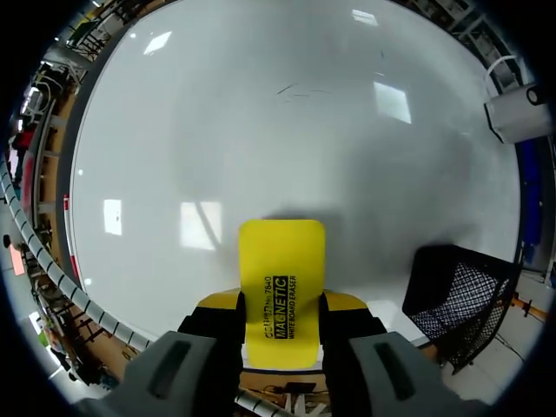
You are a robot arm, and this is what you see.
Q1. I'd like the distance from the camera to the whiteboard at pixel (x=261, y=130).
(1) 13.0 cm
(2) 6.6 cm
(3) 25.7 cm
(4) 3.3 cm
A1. (1)

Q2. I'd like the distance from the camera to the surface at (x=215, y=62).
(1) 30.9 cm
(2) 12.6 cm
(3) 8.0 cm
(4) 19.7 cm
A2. (2)

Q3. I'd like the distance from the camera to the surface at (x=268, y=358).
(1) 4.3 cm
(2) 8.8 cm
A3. (2)

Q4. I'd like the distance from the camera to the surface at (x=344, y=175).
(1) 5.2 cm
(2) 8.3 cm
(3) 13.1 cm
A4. (3)

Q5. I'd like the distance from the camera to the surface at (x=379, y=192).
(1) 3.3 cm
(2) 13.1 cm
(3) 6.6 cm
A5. (2)

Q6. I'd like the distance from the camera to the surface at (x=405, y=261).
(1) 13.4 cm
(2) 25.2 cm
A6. (1)

